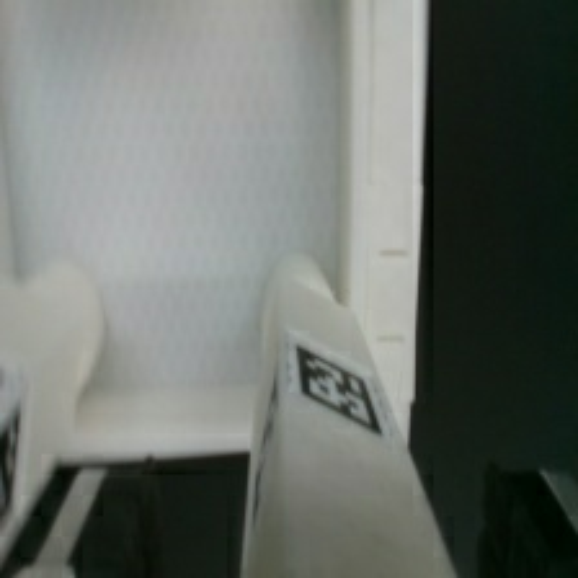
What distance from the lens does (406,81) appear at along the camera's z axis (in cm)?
15.3

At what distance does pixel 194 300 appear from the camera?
18.6 cm

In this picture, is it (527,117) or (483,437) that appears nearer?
(527,117)

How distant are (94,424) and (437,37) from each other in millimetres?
174

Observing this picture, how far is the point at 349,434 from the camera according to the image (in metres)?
0.079

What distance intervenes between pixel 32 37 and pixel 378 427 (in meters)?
0.164

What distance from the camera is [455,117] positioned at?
7.31 inches

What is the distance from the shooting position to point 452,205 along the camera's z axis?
19.1cm

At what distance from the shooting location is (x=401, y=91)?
15.4 cm

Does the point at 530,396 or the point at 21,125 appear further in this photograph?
the point at 530,396

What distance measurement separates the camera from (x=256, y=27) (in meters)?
0.172

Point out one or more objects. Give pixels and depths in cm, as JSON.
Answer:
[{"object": "held leg", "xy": [331, 427], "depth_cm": 7.8}]

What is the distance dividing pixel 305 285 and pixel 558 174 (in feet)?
0.422

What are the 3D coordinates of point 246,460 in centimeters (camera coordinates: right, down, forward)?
(-2.3, 4.9, 20.2)

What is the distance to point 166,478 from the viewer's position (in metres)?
0.200

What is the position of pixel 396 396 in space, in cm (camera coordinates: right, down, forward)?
(4.3, 2.6, 17.1)

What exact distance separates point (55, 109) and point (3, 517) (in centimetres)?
9.6

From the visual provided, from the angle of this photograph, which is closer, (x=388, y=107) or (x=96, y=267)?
(x=388, y=107)
